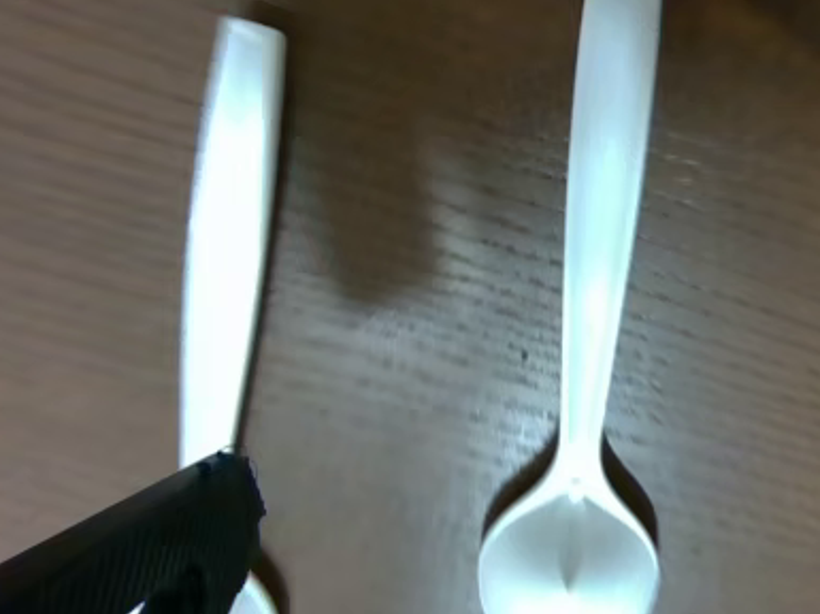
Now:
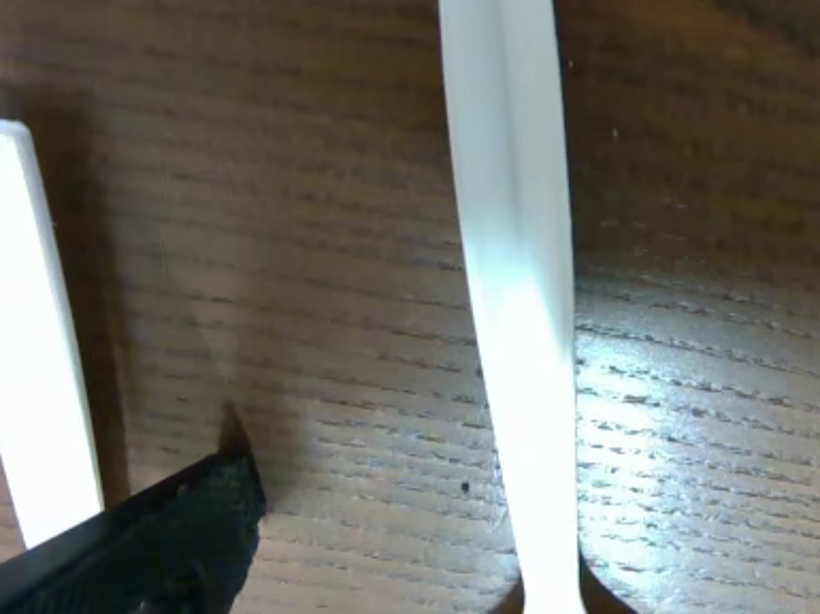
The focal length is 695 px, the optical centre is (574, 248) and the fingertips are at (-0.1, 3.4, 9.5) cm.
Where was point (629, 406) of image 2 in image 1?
[658, 302]
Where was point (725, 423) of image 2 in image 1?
[726, 324]
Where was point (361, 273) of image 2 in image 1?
[483, 175]
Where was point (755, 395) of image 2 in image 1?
[751, 304]
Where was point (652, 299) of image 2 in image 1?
[688, 220]
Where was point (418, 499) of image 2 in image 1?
[487, 362]
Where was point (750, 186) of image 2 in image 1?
[770, 143]
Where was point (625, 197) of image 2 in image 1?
[683, 139]
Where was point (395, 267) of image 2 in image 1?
[509, 173]
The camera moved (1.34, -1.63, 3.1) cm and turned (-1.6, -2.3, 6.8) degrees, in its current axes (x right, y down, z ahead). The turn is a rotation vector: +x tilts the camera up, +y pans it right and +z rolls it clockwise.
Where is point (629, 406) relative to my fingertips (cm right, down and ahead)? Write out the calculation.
Same point in image 1: (658, 302)
Lens distortion: small
With the camera's turn undone = (658, 302) rotated by (1.6, 2.3, -6.8) degrees = (691, 271)
Disparity in y = 271 - 406 = -135 px
Pixels from centre = 271 - 248 = 23 px
Depth = (focal length * move down - pixels from centre * move ahead) / disparity = (695 * (-1.63) - 23 * 3.1) / (-135) = (-1132.85 - 71.3) / (-135) = -1204.15 / (-135) = 8.9 cm
Right of the camera = (x - centre x) * depth / focal length = (629 - 574) * 8.9 / 695 = 0.7 cm
Down from the camera = (y - centre y) * depth / focal length = (406 - 248) * 8.9 / 695 = 2.0 cm
Offset = (right, down, depth) - fingertips = (0.7, 2.0, 8.9) - (-0.1, 3.4, 9.5) = (0.8, -1.4, -0.6) cm
Between the fingers? maybe
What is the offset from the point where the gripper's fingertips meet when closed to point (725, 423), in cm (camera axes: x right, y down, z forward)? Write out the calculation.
Same point in image 1: (726, 324)
Lens distortion: small
With the camera's turn undone = (726, 324) rotated by (1.6, 2.3, -6.8) degrees = (762, 285)
Disparity in y = 285 - 423 = -138 px
Pixels from centre = 285 - 248 = 37 px
Depth = (focal length * move down - pixels from centre * move ahead) / disparity = (695 * (-1.63) - 37 * 3.1) / (-138) = (-1132.85 - 114.7) / (-138) = -1247.55 / (-138) = 9.0 cm
Right of the camera = (x - centre x) * depth / focal length = (725 - 574) * 9.0 / 695 = 2.0 cm
Down from the camera = (y - centre y) * depth / focal length = (423 - 248) * 9.0 / 695 = 2.3 cm
Offset = (right, down, depth) - fingertips = (2.0, 2.3, 9.0) - (-0.1, 3.4, 9.5) = (2.1, -1.1, -0.5) cm
Between the fingers? maybe
